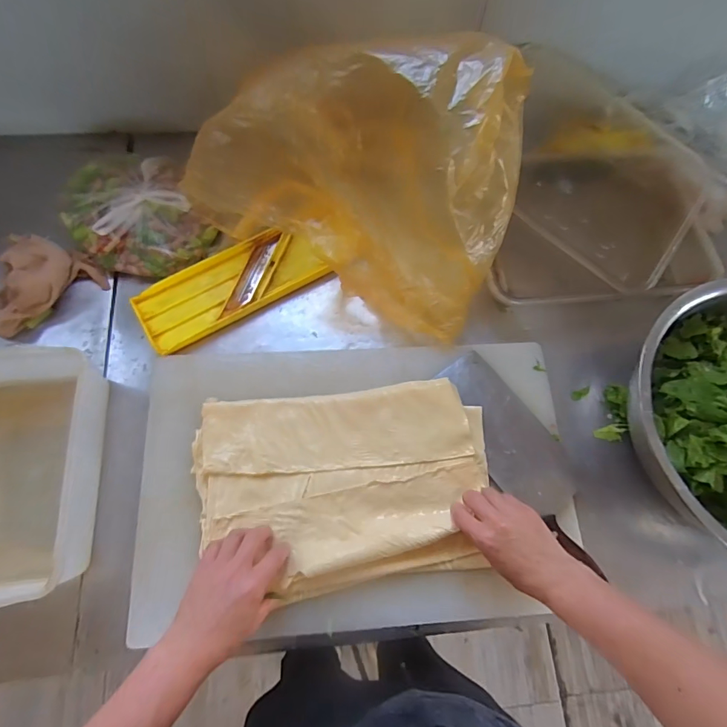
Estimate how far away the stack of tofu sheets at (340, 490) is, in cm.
53.3
